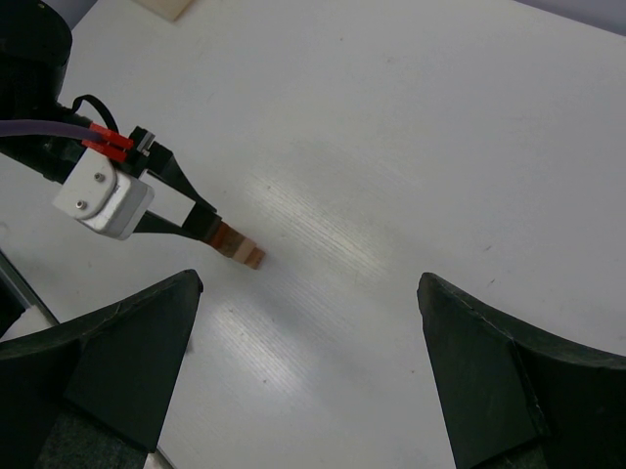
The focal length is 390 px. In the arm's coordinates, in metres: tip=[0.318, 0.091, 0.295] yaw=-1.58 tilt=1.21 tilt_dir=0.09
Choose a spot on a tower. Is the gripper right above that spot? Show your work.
Tower: at (242, 247)
Spot straight below the gripper: (387, 330)
Error right in the picture ≈ -0.154 m
Error up in the picture ≈ 0.091 m
Picture right, in the arm's axes = (cos(yaw), sin(yaw)) = (cos(-1.58), sin(-1.58)) = (-0.009, -1.000)
Picture up, in the arm's axes = (-sin(yaw), cos(yaw)) = (1.000, -0.009)
Move = error right × picture right + error up × picture up = -0.154 × (-0.009, -1.000) + 0.091 × (1.000, -0.009) = (0.092, 0.153) m
New position = tip + move = (0.318, 0.091) + (0.092, 0.153) = (0.410, 0.244) m
Distance to move = √(0.092² + 0.153²) = 0.179 m
Lined up (within 0.02 m)? 0.179 ≥ 0.02, so no
